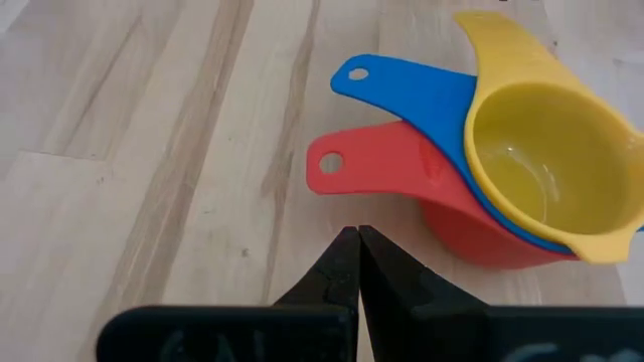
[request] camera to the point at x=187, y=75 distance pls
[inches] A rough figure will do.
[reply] 8 in
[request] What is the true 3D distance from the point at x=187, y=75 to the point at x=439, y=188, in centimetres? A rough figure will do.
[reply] 17 cm
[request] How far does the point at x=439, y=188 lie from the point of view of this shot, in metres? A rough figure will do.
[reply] 0.13 m
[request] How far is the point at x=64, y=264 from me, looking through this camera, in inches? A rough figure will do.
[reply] 6 in
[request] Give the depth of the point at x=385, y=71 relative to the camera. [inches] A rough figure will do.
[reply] 6 in
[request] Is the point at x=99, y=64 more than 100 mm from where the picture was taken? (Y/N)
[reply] Y
